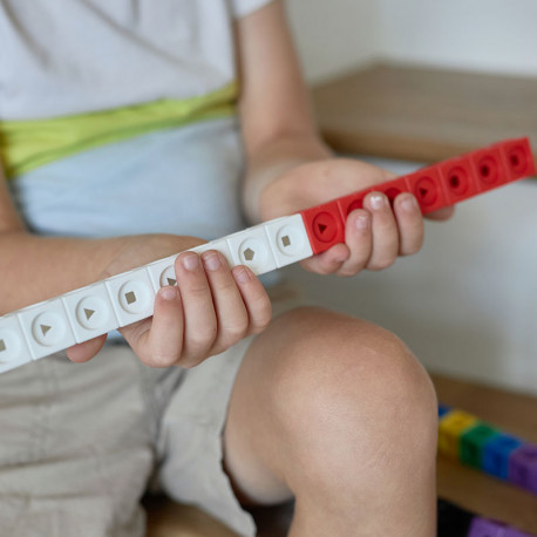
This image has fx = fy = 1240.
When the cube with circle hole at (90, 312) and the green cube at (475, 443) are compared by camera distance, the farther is the green cube.
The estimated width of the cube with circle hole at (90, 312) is 1.8 centimeters.
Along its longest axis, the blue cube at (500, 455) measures 2.1 centimeters.
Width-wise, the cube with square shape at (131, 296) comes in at 1.9 centimeters.
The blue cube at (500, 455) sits 62.1 centimeters from the camera.
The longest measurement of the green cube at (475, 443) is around 2.3 centimeters.
